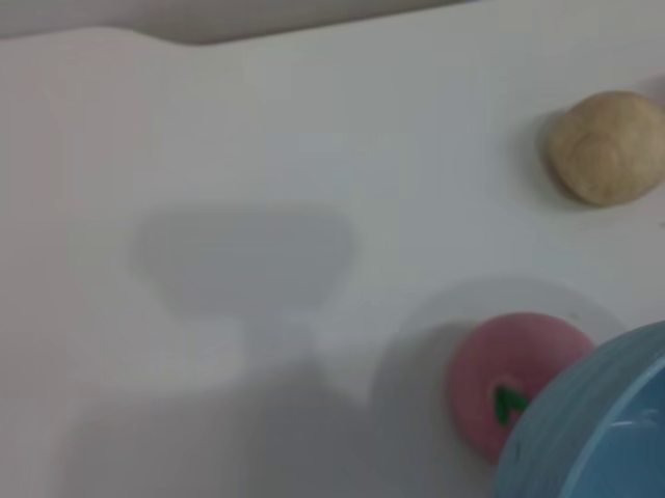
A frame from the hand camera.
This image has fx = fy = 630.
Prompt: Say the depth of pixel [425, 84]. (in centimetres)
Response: 35.2 centimetres

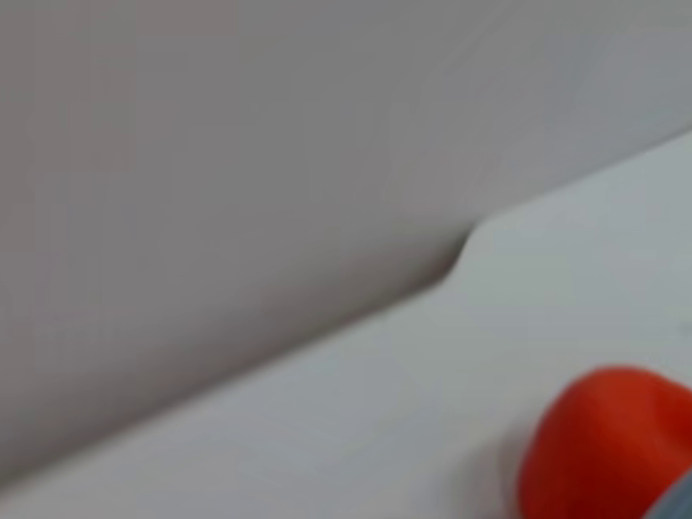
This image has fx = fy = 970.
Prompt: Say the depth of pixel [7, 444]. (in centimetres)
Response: 37.0 centimetres

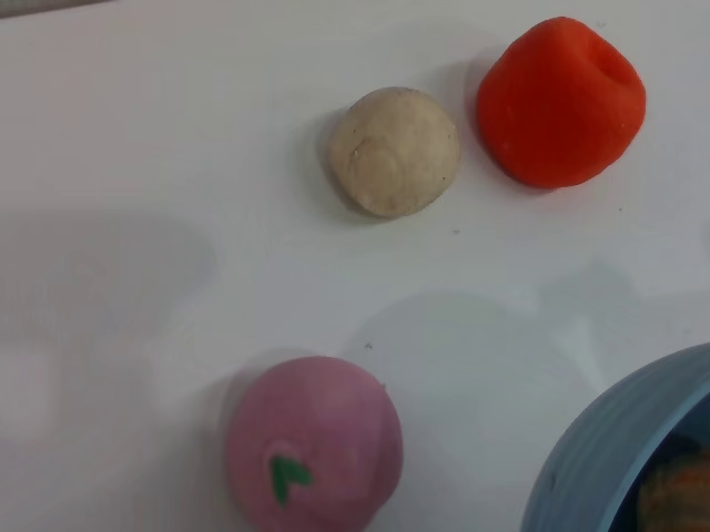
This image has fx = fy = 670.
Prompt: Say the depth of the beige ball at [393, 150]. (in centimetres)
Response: 28.4 centimetres

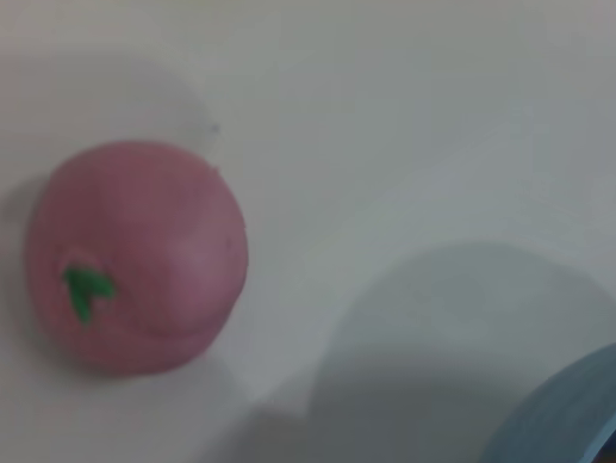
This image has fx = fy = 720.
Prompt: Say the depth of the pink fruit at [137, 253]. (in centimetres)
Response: 17.6 centimetres

